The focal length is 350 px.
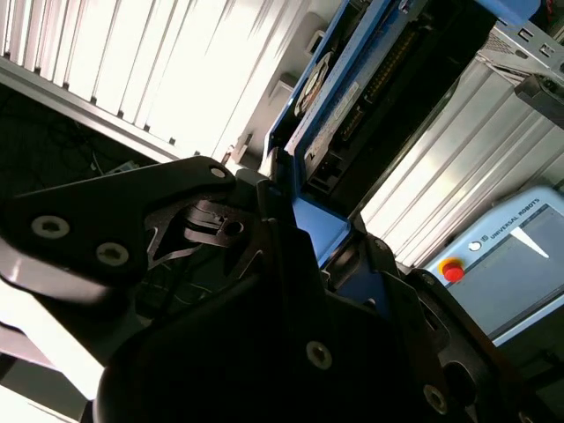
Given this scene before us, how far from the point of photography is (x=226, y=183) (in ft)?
0.357

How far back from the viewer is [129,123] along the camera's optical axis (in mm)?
499

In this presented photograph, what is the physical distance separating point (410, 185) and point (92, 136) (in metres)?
1.324

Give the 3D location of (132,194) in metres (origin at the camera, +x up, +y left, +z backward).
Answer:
(0.004, 0.036, -0.085)

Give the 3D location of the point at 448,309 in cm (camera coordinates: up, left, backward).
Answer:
(-3.2, -5.4, -11.2)

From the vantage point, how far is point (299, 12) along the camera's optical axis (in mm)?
416

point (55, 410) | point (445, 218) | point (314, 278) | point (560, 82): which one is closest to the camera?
point (314, 278)

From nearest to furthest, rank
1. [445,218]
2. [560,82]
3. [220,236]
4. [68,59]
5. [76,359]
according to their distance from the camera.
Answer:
[76,359]
[220,236]
[560,82]
[68,59]
[445,218]

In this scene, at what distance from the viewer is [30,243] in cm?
6.3

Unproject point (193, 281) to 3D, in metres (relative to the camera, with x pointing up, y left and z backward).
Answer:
(-0.358, 0.434, -1.732)

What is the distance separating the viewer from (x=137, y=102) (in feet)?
1.592

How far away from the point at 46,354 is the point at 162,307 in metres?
1.866

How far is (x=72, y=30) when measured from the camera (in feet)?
1.457

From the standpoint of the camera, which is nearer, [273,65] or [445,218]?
[273,65]

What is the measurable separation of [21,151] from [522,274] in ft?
5.758

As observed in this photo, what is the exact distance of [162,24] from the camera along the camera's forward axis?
433 mm

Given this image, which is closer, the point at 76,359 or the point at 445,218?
the point at 76,359

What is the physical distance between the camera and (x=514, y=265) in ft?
1.777

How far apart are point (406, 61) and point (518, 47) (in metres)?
0.224

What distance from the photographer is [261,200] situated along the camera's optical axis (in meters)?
0.111

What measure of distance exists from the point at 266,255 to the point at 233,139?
434 mm

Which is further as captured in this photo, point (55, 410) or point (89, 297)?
point (55, 410)

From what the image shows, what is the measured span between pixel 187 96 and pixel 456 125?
37.1 centimetres
